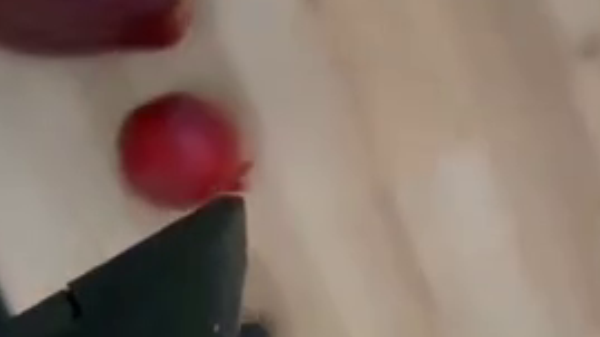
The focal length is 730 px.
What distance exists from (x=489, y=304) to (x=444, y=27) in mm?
125

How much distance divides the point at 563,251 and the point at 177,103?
17.7 cm

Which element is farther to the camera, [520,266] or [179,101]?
[520,266]

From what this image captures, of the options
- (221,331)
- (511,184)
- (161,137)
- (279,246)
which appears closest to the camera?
(221,331)

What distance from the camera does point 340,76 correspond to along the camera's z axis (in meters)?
0.311

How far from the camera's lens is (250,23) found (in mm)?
311

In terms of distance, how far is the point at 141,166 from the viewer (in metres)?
0.288

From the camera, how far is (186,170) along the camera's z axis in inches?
11.29

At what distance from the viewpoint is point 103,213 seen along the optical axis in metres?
0.339

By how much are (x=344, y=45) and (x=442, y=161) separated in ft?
0.215

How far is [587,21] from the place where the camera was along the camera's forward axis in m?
0.290

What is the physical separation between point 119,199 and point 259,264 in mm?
69

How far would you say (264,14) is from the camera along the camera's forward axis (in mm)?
309

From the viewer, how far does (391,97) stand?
0.309 m

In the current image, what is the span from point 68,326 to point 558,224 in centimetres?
27.6

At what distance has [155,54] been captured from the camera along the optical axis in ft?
1.047

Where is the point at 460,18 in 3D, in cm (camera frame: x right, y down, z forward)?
(6.8, -6.3, 29.8)

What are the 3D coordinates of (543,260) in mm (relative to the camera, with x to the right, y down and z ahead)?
(108, 41, 316)

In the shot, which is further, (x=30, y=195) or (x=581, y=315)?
(x=30, y=195)

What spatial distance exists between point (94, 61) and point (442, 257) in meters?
0.175

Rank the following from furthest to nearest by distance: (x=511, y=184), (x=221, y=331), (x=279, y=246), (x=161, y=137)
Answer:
(x=279, y=246), (x=511, y=184), (x=161, y=137), (x=221, y=331)

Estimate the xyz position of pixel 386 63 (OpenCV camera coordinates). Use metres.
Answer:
(0.037, -0.045, 0.306)

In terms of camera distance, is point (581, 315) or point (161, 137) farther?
point (581, 315)
